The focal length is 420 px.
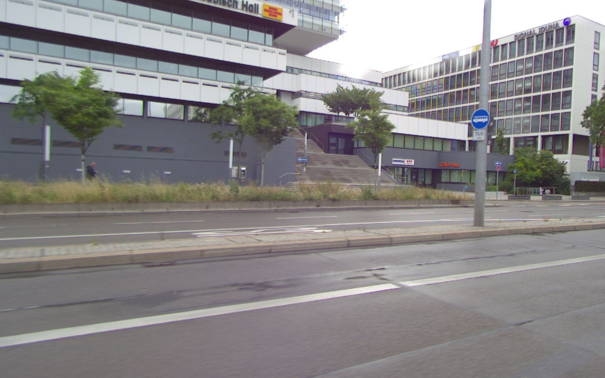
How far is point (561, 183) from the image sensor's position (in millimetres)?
57247

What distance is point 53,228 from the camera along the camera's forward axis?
38.3 ft

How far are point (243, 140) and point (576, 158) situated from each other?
2190 inches

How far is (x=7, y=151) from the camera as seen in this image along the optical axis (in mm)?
33765

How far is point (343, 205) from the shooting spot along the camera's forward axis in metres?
22.8

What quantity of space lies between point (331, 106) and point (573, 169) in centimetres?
3563

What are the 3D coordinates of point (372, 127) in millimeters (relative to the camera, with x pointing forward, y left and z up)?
(26889, -4602, 3864)

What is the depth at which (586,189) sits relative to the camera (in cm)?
4878

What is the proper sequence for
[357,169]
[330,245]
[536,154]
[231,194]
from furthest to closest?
[536,154] > [357,169] > [231,194] > [330,245]

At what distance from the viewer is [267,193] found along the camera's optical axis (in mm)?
21444

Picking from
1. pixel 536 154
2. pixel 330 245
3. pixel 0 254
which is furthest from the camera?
pixel 536 154

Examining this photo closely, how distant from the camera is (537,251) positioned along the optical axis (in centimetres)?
859

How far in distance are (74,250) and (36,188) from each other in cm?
1257

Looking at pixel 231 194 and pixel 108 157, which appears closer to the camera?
pixel 231 194

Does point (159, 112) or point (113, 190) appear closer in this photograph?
point (113, 190)

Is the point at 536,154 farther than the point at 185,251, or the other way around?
the point at 536,154

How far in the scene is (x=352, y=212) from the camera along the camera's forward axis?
60.9 ft

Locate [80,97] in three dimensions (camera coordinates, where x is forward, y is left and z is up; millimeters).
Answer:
(19312, 10007, 3993)

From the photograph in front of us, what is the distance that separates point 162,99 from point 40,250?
120 feet

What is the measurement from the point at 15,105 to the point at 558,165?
210ft

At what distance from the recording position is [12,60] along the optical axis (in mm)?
32356

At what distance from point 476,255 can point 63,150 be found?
3619 centimetres

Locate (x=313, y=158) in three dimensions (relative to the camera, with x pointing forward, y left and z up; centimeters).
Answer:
(5172, -143, 366)
